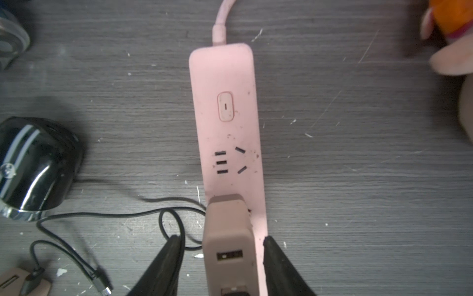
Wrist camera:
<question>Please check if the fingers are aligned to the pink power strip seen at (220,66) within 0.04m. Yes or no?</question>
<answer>No</answer>
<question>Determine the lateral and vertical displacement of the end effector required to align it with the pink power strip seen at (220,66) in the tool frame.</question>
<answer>Left: 0.006m and up: 0.085m</answer>
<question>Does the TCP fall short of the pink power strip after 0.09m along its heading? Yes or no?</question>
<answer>No</answer>
